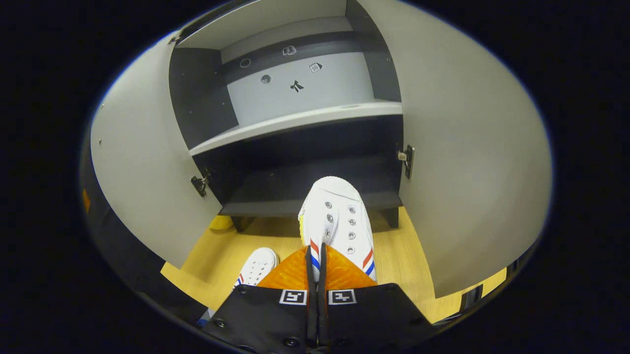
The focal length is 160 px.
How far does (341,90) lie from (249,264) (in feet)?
1.94

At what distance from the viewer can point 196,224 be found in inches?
11.08

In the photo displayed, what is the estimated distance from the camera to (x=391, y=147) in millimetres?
309

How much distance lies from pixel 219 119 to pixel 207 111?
0.189 feet

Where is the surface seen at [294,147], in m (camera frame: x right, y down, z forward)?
(-0.070, -0.124, 0.510)

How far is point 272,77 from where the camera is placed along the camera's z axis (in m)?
0.39

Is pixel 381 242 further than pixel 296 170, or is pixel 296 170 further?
pixel 296 170

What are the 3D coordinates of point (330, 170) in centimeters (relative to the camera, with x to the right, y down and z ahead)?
(4.0, -3.3, 44.1)

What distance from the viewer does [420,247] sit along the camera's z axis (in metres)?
0.28

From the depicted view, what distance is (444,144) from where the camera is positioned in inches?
4.72

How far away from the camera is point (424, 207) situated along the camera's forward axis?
18.5cm

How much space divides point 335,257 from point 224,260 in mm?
394

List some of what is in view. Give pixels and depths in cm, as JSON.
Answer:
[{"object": "bottom shelf", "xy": [275, 186], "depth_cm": 41.7}, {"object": "white shoe", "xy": [339, 216], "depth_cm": 16.0}, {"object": "floor", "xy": [403, 250], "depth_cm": 29.3}]

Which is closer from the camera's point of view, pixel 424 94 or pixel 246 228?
pixel 424 94

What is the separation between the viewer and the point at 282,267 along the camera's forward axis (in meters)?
0.10

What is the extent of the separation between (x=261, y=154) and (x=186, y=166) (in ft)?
0.96

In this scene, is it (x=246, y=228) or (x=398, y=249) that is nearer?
(x=398, y=249)

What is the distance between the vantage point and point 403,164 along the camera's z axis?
0.24 metres
